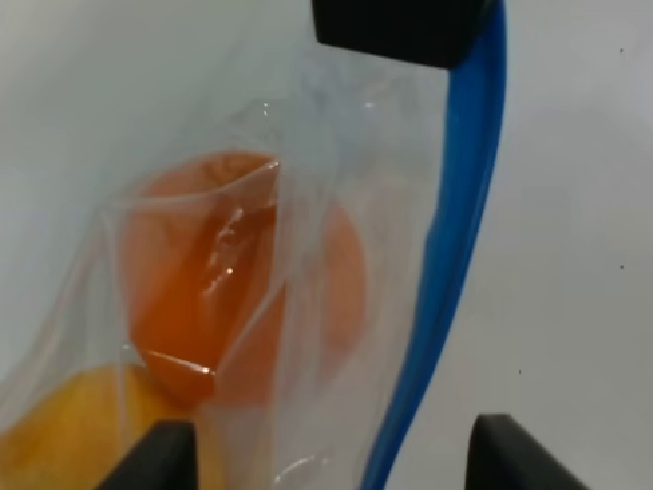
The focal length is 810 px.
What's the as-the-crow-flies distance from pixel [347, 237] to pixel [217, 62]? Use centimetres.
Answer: 13.4 centimetres.
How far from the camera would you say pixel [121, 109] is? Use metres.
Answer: 0.417 metres.
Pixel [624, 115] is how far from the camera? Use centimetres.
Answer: 28.0 centimetres.
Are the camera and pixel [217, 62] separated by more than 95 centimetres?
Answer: No.
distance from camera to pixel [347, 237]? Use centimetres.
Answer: 31.1 centimetres.
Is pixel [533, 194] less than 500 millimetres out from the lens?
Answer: Yes.
